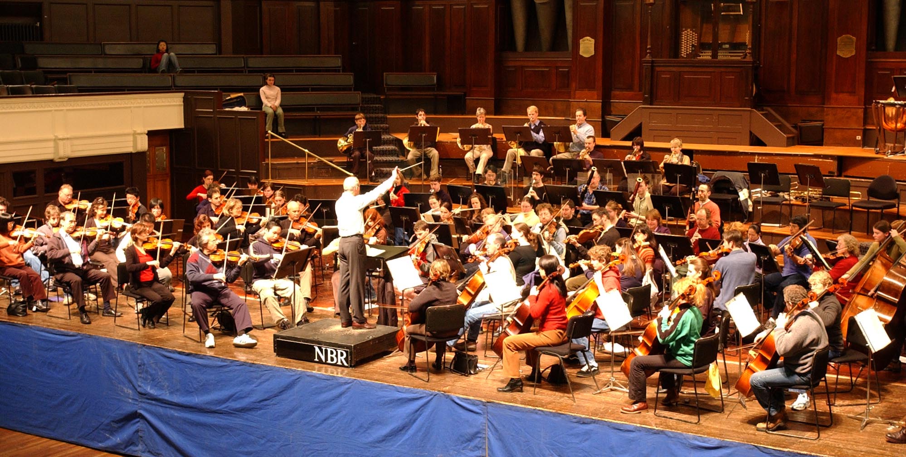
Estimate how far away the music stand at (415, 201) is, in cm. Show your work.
Edge pixels: (403, 195), (431, 195)
Actual span ≈ 35.6 cm
Span in pixels = 431 - 403 = 28 px
Focal length ≈ 970 px
Depth = focal length · actual span / span in pixels = 970 · 35.6 / 28 = 1233.3 cm
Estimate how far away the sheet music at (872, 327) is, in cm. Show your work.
Edge pixels: (863, 310), (882, 349)
Actual span ≈ 31.7 cm
Span in pixels = √((882 - 863)² + (349 - 310)²) = 43 px
Depth = focal length · actual span / span in pixels = 970 · 31.7 / 43 = 715.1 cm
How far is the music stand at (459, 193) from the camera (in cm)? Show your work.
Edge pixels: (447, 191), (474, 191)
Actual span ≈ 34.2 cm
Span in pixels = 474 - 447 = 27 px
Depth = focal length · actual span / span in pixels = 970 · 34.2 / 27 = 1228.7 cm
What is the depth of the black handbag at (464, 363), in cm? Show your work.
Edge pixels: (450, 363), (477, 363)
Actual span ≈ 23.8 cm
Span in pixels = 477 - 450 = 27 px
Depth = focal length · actual span / span in pixels = 970 · 23.8 / 27 = 855.0 cm
